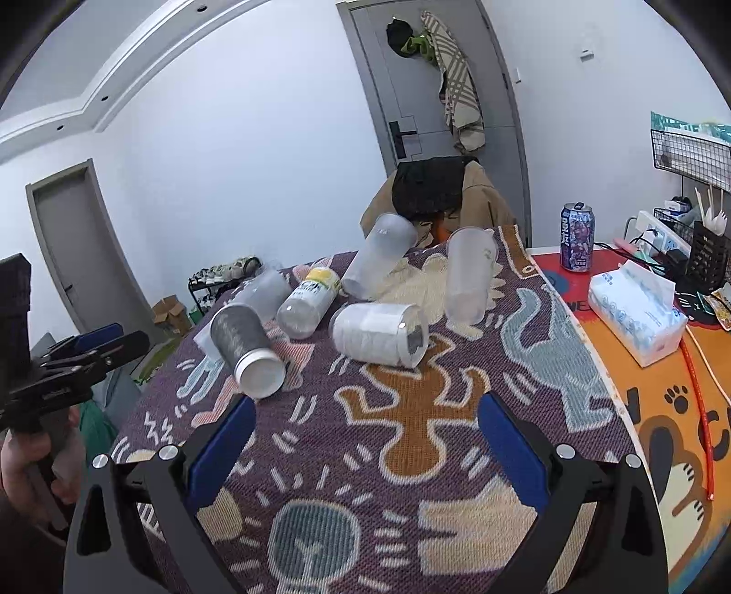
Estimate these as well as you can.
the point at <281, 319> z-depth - 41 cm
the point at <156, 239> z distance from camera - 190 cm
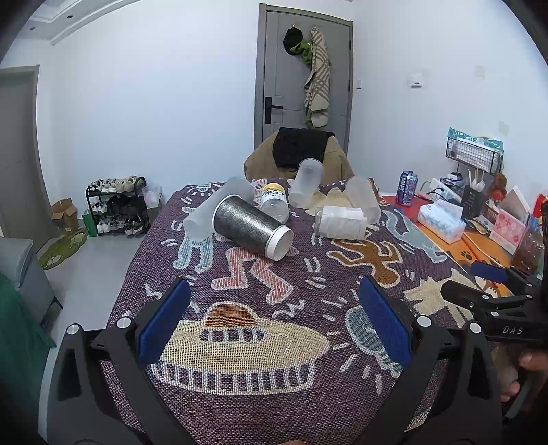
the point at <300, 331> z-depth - 24 cm
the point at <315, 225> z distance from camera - 43 cm
